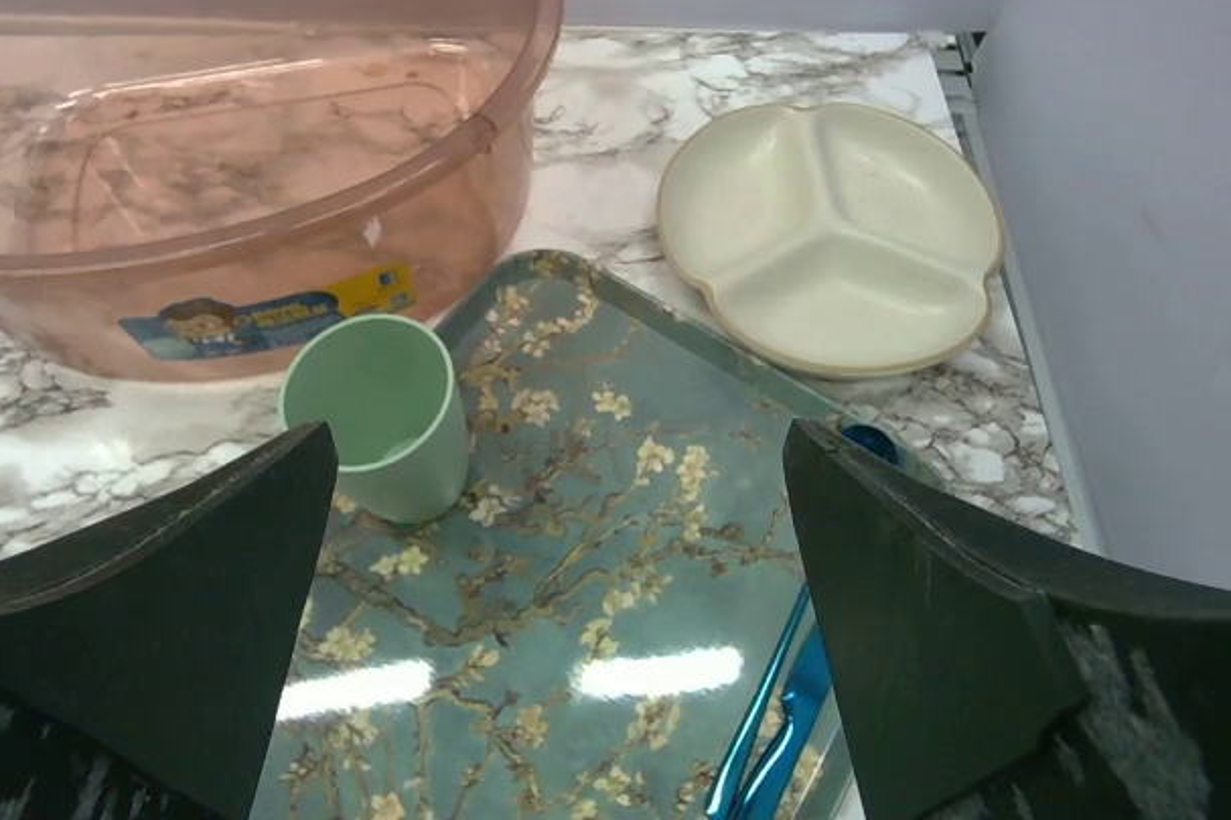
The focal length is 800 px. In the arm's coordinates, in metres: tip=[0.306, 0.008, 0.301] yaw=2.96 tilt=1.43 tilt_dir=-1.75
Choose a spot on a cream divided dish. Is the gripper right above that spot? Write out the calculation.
Cream divided dish: pixel (836, 232)
Going straight down, the gripper lands at: (582, 683)
Offset right in the picture ≈ 0.158 m
Offset up in the picture ≈ 0.249 m
Picture right, in the arm's axes = (cos(yaw), sin(yaw)) = (cos(2.96), sin(2.96)) = (-0.984, 0.181)
Picture up, in the arm's axes = (-sin(yaw), cos(yaw)) = (-0.181, -0.984)
Move = offset right · picture right + offset up · picture up = 0.158 · (-0.984, 0.181) + 0.249 · (-0.181, -0.984) = (-0.201, -0.216) m
Target = tip + move = (0.306, 0.008) + (-0.201, -0.216) = (0.105, -0.208) m
Distance to move = √((-0.201)² + (-0.216)²) = 0.295 m
Lined up (within 0.02 m)? 0.295 ≥ 0.02, so no
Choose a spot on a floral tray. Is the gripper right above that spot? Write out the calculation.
Floral tray: pixel (552, 648)
Going straight down, the gripper lands at: (582, 683)
Offset right in the picture ≈ -0.014 m
Offset up in the picture ≈ 0.016 m
Picture right, in the arm's axes = (cos(yaw), sin(yaw)) = (cos(2.96), sin(2.96)) = (-0.984, 0.181)
Picture up, in the arm's axes = (-sin(yaw), cos(yaw)) = (-0.181, -0.984)
Move = offset right · picture right + offset up · picture up = -0.014 · (-0.984, 0.181) + 0.016 · (-0.181, -0.984) = (0.011, -0.018) m
Target = tip + move = (0.306, 0.008) + (0.011, -0.018) = (0.317, -0.010) m
Distance to move = √(0.011² + (-0.018)²) = 0.021 m
Lined up (within 0.02 m)? 0.021 ≥ 0.02, so no
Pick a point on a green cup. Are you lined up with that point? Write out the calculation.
Green cup: pixel (376, 374)
Going straight down, the gripper lands at: (582, 683)
Offset right in the picture ≈ -0.099 m
Offset up in the picture ≈ 0.130 m
Picture right, in the arm's axes = (cos(yaw), sin(yaw)) = (cos(2.96), sin(2.96)) = (-0.984, 0.181)
Picture up, in the arm's axes = (-sin(yaw), cos(yaw)) = (-0.181, -0.984)
Move = offset right · picture right + offset up · picture up = -0.099 · (-0.984, 0.181) + 0.130 · (-0.181, -0.984) = (0.074, -0.146) m
Target = tip + move = (0.306, 0.008) + (0.074, -0.146) = (0.380, -0.138) m
Distance to move = √(0.074² + (-0.146)²) = 0.164 m
Lined up (within 0.02 m)? 0.164 ≥ 0.02, so no
